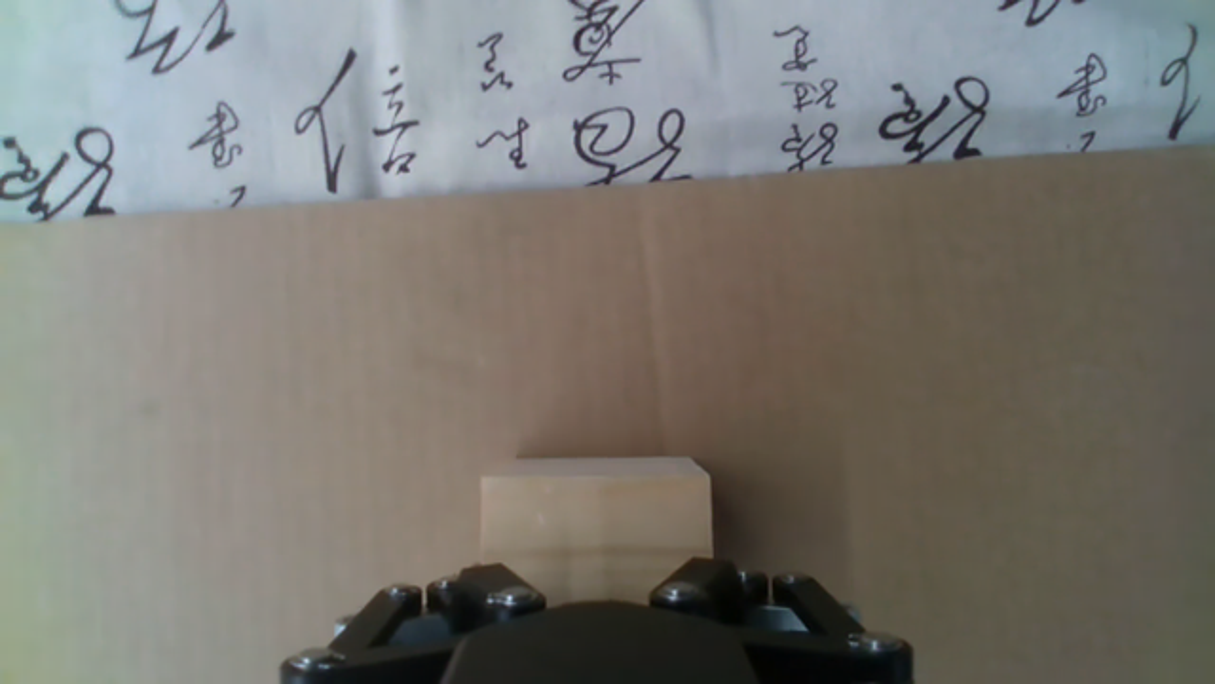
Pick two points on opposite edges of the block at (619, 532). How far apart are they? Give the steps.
True size ≈ 5.1 cm
Edge pixels: (481, 532), (710, 532)
Size in pixels = 710 − 481 = 229 px
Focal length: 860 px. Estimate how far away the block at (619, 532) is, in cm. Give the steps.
Distance from the camera = focal length × true size ÷ size in pixels = 860 × 5.1 ÷ 229 = 19.2 cm
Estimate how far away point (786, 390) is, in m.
0.292
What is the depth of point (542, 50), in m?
0.304
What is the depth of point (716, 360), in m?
0.292
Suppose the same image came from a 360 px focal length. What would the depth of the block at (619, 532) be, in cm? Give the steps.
Distance from the camera = focal length × true size ÷ size in pixels = 360 × 5.1 ÷ 229 = 8.0 cm
